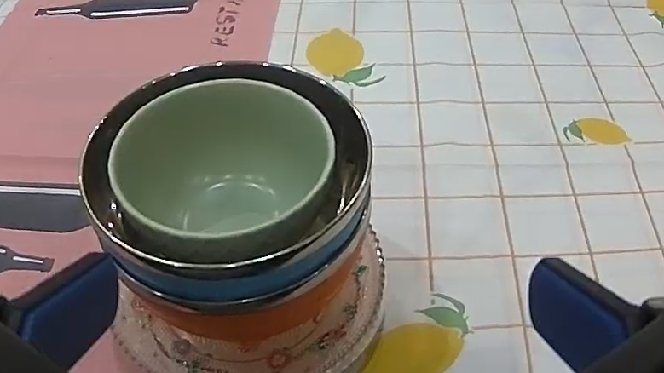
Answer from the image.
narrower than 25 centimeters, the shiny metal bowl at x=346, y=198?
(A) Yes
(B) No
A
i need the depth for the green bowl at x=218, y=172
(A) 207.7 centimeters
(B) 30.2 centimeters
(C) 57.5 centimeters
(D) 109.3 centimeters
B
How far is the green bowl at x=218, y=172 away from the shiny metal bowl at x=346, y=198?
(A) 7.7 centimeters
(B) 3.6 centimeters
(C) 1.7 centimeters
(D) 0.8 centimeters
A
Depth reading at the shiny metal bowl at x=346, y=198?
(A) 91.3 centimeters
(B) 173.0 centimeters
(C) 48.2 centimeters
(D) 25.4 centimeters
D
